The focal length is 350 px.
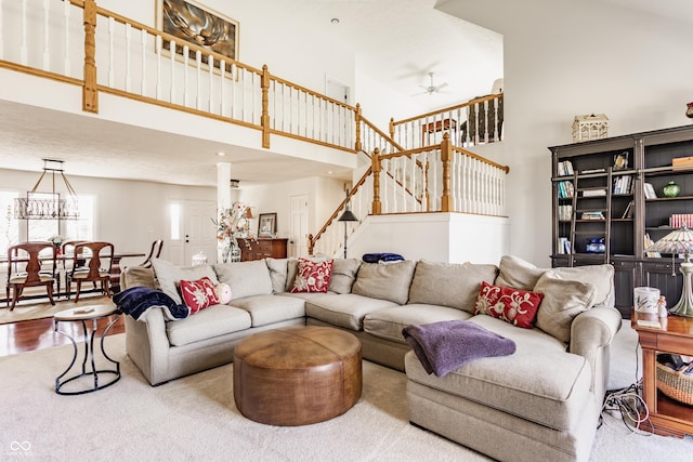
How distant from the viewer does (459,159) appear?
4.80m

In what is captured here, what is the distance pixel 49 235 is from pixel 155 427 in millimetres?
7394

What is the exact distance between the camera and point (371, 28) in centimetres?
705

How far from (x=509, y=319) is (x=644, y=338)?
79cm

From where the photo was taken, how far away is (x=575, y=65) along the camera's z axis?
199 inches

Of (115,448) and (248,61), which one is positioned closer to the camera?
(115,448)

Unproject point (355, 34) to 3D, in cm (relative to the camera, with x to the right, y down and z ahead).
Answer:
(19, -416, 734)

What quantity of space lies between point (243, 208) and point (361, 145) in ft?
9.89

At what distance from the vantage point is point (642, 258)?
4203 millimetres

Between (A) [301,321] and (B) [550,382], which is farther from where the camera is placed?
(A) [301,321]

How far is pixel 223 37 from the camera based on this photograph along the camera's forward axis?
611 centimetres

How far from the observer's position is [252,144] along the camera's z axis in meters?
5.17

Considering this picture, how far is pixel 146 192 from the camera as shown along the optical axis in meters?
8.50

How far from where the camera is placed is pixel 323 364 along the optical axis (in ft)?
6.91

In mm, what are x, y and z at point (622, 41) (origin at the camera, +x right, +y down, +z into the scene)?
(3679, -2530, 4645)

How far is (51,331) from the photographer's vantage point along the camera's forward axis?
413 cm

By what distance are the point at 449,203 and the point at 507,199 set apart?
183cm

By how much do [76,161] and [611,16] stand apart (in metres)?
8.50

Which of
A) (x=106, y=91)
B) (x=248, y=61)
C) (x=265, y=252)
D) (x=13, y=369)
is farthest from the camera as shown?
(x=265, y=252)

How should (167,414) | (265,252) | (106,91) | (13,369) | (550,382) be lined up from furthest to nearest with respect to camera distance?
(265,252) > (106,91) > (13,369) > (167,414) > (550,382)

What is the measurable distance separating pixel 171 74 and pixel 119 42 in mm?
1614

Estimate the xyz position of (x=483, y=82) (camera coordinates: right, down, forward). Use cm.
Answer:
(352, -381, 895)

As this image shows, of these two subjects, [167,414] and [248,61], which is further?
[248,61]
